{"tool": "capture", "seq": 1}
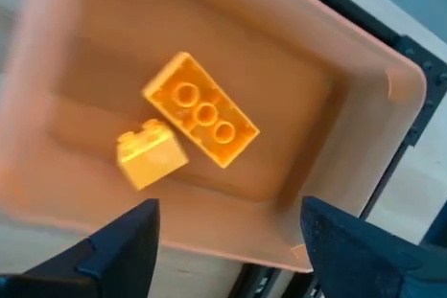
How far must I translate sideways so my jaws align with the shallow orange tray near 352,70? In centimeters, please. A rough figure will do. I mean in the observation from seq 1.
Just about 8 cm right.
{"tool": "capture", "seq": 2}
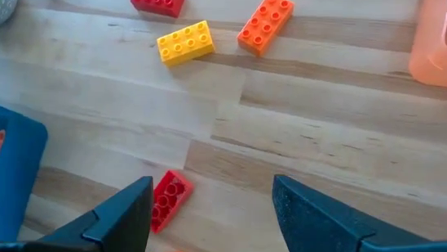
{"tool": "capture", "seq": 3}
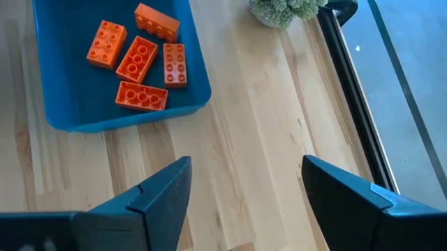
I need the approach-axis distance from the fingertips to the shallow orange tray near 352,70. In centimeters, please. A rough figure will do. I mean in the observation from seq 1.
Around 11 cm to go.
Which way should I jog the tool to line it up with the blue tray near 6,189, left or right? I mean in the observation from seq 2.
left
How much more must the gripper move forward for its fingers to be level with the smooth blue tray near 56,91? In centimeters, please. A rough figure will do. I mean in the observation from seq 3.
Around 17 cm forward.
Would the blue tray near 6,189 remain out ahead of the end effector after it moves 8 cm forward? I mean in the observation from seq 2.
Yes
